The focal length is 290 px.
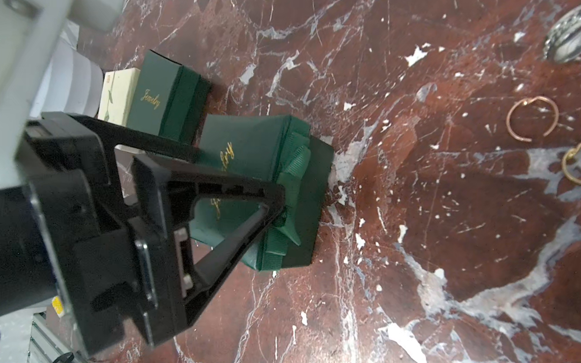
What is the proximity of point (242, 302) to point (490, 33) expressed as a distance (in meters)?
0.242

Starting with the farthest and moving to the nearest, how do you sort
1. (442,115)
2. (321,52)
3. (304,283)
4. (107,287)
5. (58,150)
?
(321,52), (304,283), (442,115), (58,150), (107,287)

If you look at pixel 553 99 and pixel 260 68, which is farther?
pixel 260 68

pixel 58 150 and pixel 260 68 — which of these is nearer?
pixel 58 150

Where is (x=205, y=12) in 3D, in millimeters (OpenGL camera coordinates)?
(-90, 170, -353)

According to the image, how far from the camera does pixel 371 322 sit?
0.554 feet

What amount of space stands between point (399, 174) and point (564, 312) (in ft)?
0.327

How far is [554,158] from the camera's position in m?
0.125

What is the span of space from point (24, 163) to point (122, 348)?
35.8 centimetres

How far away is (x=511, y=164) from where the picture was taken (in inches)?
5.36

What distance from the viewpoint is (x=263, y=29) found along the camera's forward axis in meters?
0.281

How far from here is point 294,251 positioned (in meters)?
0.186

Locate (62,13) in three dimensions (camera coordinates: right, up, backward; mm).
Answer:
(-72, 49, -108)

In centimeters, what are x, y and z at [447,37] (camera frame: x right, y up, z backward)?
(9.1, 7.7, -16.9)

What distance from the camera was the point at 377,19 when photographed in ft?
0.664

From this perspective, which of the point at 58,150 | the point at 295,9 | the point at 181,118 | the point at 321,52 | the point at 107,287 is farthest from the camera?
the point at 181,118

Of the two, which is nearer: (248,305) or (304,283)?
(304,283)

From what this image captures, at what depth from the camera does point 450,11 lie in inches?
6.69

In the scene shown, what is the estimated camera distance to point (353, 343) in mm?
175

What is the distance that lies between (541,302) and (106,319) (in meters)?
0.180

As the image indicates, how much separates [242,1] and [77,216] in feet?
0.900

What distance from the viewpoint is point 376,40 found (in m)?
0.200
